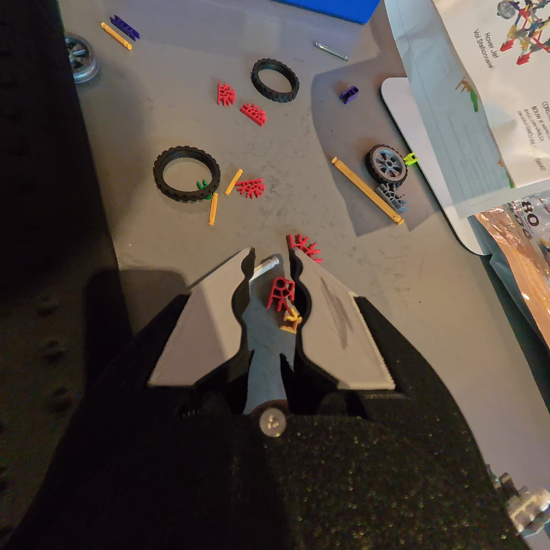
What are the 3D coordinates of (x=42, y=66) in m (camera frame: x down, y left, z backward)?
(-0.125, 0.139, -0.138)

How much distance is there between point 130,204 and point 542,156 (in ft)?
0.732

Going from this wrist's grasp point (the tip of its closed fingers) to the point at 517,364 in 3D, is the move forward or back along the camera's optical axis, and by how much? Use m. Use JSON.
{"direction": "forward", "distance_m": 0.059}

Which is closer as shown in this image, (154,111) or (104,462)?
(104,462)

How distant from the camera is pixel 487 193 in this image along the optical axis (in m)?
0.166

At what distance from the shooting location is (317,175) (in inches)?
8.07

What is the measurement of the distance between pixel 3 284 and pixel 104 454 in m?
0.111

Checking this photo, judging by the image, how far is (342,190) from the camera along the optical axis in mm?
209

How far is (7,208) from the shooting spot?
0.115 m

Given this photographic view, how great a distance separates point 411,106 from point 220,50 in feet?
0.703

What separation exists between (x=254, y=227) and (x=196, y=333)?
0.368 feet

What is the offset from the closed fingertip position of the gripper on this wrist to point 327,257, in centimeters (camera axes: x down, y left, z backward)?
(0.1, -4.2, -3.3)

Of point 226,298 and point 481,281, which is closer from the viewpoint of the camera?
point 226,298

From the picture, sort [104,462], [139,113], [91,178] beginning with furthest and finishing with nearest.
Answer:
1. [139,113]
2. [91,178]
3. [104,462]

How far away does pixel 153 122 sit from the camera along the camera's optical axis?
0.570ft

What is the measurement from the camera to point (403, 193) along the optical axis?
229 mm

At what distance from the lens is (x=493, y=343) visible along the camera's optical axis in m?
0.210

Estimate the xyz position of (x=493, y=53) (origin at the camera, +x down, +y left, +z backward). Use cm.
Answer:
(-10.6, -10.5, -11.1)

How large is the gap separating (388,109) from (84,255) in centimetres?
31.8

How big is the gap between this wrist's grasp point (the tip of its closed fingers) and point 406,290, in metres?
0.125

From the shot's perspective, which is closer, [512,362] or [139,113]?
[139,113]

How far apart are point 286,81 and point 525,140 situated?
0.202 meters

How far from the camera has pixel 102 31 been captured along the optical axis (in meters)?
0.181

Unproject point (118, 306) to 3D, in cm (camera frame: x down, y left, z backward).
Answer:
(1.7, 8.6, -12.6)

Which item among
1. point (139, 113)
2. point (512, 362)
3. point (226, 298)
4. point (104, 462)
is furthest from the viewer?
point (512, 362)

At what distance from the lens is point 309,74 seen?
23.7 centimetres

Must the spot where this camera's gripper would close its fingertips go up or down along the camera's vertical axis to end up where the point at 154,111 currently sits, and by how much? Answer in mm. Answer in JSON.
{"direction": "up", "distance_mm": 110}
